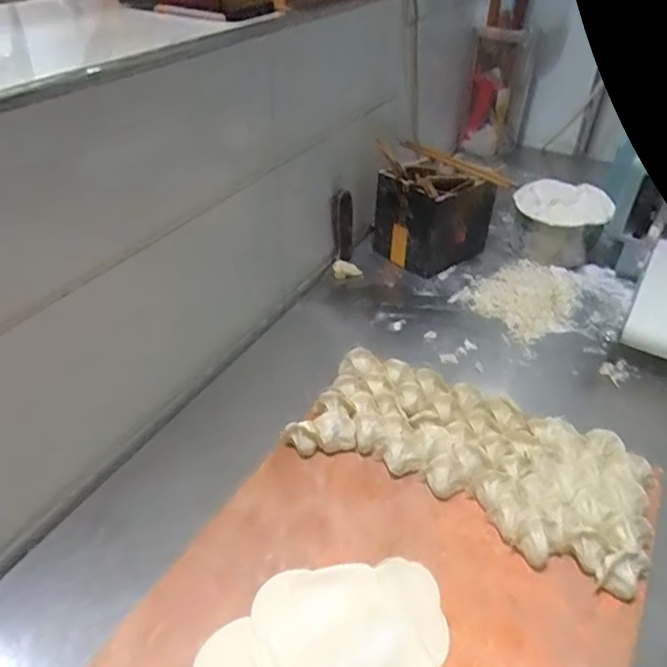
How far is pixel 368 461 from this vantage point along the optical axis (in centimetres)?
58.0

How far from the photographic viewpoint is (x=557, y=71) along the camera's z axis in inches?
47.68

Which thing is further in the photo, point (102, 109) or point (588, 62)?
point (588, 62)

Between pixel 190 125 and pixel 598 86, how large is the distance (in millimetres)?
948

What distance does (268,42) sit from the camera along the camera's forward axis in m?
0.631

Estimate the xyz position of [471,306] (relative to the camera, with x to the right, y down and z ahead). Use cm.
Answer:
(20.2, -4.0, 82.1)

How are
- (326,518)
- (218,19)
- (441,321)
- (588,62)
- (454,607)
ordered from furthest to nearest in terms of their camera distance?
(588,62) > (441,321) > (218,19) > (326,518) > (454,607)

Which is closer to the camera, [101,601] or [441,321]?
[101,601]

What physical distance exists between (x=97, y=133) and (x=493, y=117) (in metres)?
0.877

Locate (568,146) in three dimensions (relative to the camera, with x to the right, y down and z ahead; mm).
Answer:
(539, -430, 1287)

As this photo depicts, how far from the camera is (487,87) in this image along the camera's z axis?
3.837 ft

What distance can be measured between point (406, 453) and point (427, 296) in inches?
13.40

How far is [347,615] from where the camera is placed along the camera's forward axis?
0.444 meters

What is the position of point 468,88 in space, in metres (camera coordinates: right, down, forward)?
(0.294, -0.534, 1.223)

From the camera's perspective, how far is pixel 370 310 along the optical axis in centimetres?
81.9

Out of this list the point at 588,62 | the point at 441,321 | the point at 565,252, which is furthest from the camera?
the point at 588,62

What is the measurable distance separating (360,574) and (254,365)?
328 millimetres

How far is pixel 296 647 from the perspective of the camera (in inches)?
17.04

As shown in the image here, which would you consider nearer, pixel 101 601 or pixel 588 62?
pixel 101 601

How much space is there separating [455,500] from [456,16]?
38.93 inches

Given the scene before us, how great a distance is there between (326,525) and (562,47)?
3.718 ft

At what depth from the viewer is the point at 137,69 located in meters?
0.453

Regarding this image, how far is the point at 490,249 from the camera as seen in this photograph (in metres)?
0.946
